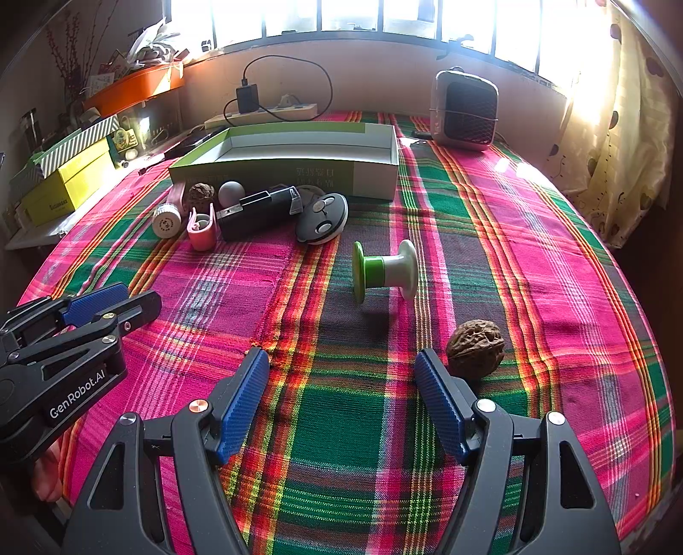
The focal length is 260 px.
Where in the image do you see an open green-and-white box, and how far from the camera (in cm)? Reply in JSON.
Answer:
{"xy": [299, 171], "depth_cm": 21.2}

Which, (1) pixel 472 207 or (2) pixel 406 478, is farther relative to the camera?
(1) pixel 472 207

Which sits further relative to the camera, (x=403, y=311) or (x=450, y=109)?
(x=450, y=109)

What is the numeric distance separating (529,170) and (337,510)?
50.8cm

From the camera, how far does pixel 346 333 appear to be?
13.4 cm

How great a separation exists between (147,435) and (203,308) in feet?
0.314

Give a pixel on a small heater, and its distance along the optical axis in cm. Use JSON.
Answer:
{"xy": [465, 111], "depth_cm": 30.0}

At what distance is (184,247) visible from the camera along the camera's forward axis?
0.602 feet

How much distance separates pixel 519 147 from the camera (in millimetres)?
512

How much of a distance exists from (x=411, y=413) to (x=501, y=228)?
0.186 meters

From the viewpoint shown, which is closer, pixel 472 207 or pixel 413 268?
pixel 413 268

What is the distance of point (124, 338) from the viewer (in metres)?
0.125

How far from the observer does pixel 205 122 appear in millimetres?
455

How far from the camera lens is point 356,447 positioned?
9.5cm

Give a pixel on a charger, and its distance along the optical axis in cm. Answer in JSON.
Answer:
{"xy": [247, 98], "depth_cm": 43.8}

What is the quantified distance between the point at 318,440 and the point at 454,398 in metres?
0.059

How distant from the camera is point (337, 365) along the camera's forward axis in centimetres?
12.1

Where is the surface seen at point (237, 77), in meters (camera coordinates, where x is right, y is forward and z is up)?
(-0.258, 0.466, 0.526)

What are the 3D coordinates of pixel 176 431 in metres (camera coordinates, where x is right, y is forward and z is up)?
(-0.047, 0.056, -0.042)

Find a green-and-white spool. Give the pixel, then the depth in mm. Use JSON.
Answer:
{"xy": [384, 270], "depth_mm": 132}

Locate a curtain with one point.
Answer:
(615, 128)

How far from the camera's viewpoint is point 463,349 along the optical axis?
10.6 centimetres
